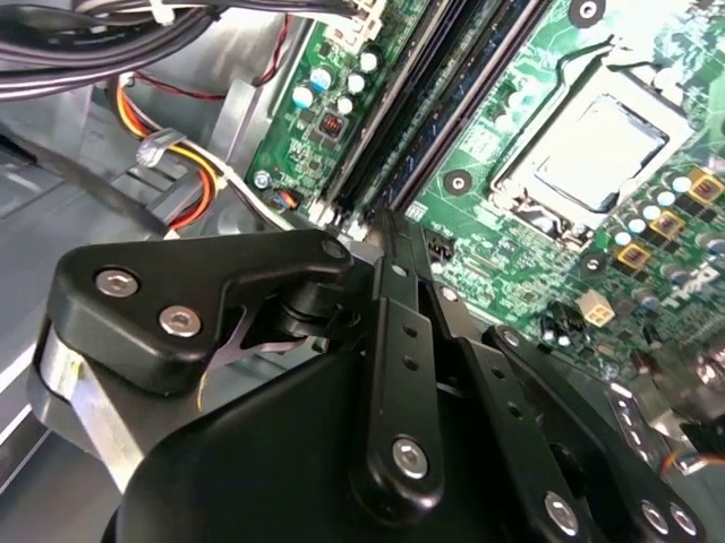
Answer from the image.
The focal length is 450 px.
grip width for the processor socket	5.1 cm.
